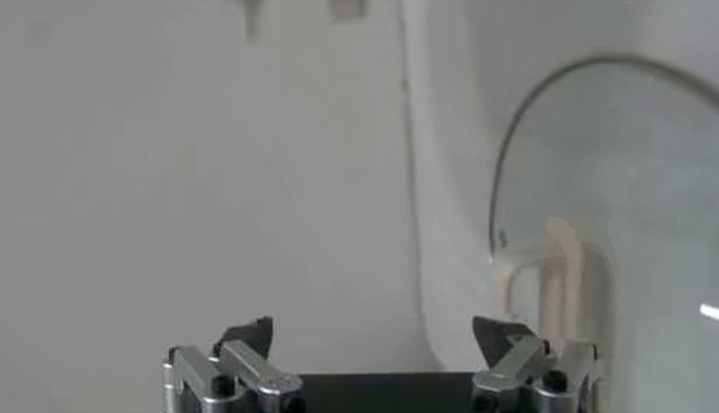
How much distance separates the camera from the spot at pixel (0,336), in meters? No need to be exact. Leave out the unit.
0.61
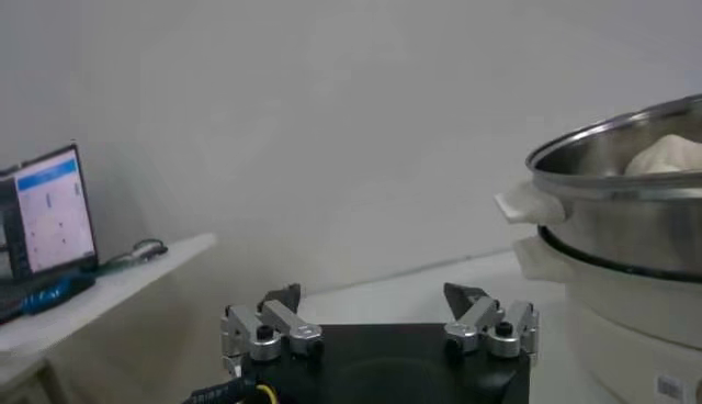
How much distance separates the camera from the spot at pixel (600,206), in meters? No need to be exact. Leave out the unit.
0.26
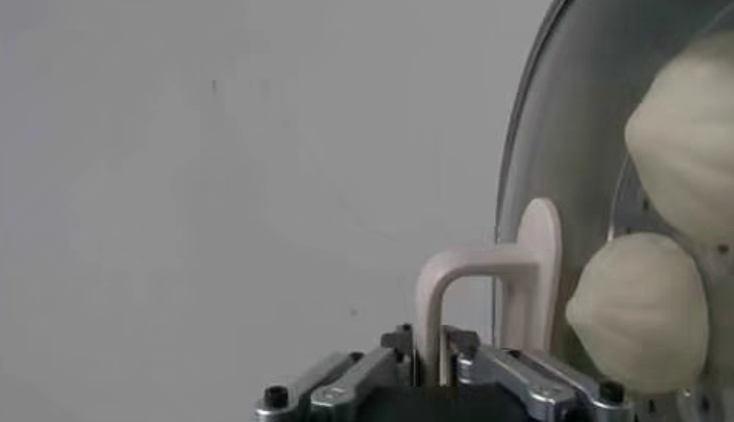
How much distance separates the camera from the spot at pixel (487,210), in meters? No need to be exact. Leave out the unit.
0.51
